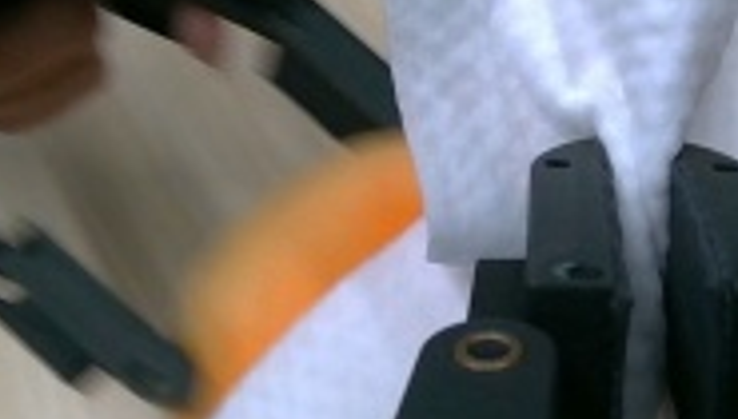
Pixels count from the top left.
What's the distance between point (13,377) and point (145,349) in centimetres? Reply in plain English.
Point (145,349) lies at a distance from point (13,377) of about 13.1 centimetres.

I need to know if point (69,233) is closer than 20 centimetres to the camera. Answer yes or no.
No.

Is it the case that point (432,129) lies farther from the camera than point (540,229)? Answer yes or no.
Yes.

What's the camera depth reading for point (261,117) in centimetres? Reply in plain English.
From the lens, point (261,117) is about 29.3 centimetres away.

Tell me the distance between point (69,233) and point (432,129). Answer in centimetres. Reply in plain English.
Going straight from point (69,233) to point (432,129) covers 18.7 centimetres.

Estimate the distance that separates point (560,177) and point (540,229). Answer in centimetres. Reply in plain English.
Taking depth into account, point (560,177) and point (540,229) are 1.2 centimetres apart.

